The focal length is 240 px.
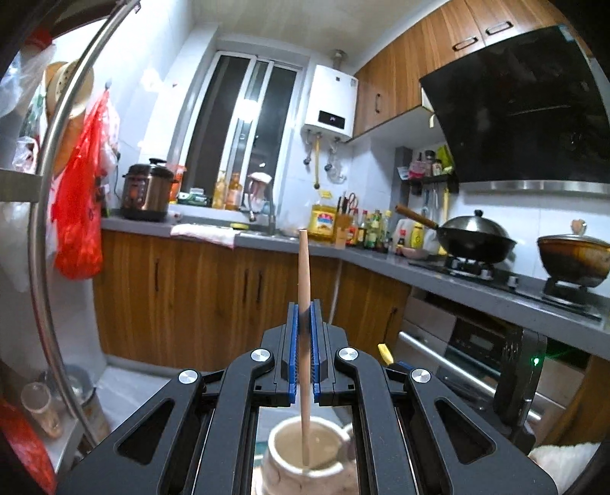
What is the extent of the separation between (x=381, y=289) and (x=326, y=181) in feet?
3.375

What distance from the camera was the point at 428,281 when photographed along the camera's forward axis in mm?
566

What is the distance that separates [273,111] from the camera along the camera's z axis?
159.2cm

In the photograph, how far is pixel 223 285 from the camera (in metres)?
0.965

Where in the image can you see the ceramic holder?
(305, 452)

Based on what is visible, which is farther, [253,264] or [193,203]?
[193,203]

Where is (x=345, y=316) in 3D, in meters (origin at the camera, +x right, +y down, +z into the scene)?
(0.178, 0.288, 1.018)

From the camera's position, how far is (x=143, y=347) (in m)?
0.873

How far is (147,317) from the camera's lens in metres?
0.864

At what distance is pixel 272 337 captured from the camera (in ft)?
0.302

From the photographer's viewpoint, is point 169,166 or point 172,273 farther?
point 169,166

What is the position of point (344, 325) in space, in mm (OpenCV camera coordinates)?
(176, 330, 1009)

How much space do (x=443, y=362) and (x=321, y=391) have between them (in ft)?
1.798

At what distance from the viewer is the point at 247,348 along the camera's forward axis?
3.421 feet

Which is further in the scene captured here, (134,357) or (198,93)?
(198,93)

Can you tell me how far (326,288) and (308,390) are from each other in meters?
1.017

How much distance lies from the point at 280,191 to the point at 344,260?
0.762m

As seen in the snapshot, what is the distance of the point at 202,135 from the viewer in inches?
56.88
